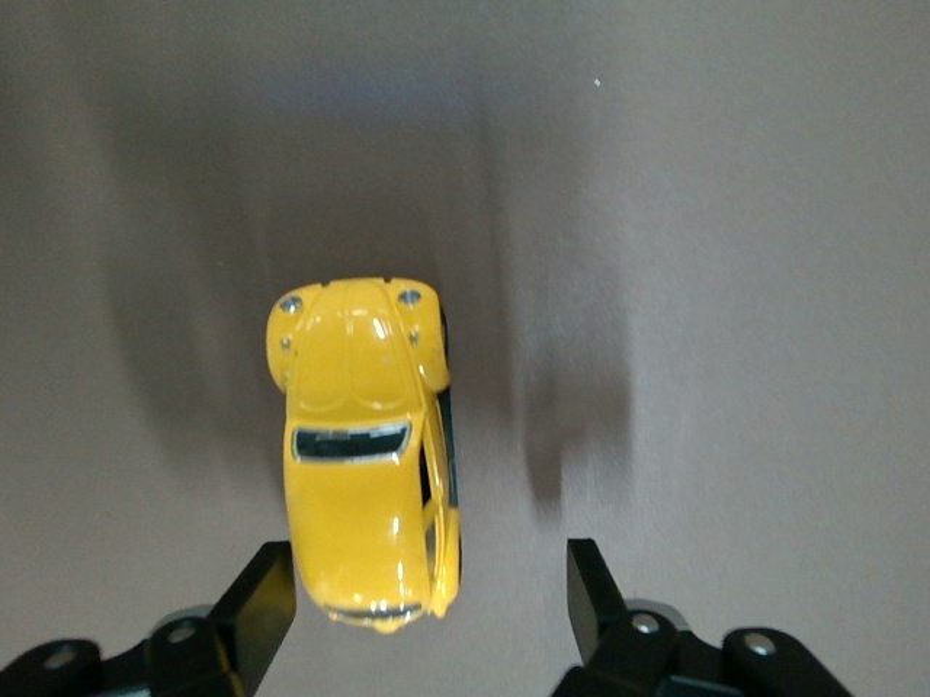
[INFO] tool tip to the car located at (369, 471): 5.1 cm
